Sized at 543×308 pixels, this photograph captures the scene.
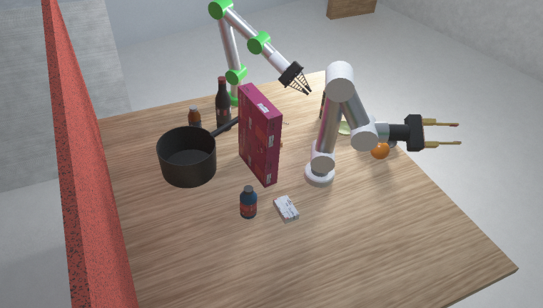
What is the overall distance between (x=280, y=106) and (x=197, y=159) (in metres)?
0.47

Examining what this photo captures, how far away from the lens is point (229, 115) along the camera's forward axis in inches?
59.64

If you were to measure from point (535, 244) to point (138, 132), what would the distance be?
211.1 centimetres

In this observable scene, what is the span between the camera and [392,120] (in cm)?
281.3

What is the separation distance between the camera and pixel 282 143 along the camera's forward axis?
58.92 inches

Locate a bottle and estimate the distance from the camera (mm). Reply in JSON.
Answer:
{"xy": [194, 116], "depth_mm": 1462}

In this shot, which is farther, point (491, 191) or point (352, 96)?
point (491, 191)

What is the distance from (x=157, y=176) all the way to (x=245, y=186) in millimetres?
368

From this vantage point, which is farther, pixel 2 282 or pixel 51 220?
pixel 51 220

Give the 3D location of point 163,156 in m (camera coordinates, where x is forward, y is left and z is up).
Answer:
(1.393, 0.387, -0.008)

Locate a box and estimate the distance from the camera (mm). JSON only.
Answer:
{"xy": [285, 209], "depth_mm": 1255}

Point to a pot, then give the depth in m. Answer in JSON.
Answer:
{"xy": [189, 151], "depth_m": 1.459}

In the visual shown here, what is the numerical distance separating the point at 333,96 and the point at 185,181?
57.1cm

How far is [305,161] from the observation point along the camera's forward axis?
1456 mm

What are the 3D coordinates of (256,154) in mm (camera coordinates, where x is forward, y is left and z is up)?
(1312, 51, -2)

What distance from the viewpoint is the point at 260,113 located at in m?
1.17

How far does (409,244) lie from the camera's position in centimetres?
121.2

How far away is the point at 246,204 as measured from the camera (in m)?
1.20

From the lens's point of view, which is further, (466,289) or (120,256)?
(466,289)

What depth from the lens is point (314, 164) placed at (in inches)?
51.13
